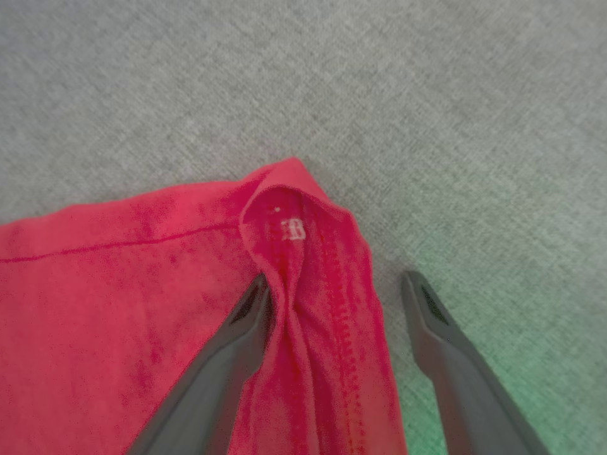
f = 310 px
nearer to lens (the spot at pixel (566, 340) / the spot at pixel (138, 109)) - the spot at pixel (566, 340)
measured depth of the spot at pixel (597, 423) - 9.1 centimeters
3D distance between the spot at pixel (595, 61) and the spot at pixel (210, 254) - 14.9 centimeters
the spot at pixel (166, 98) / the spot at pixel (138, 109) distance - 1.1 centimeters
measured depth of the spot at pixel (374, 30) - 10.9 centimeters
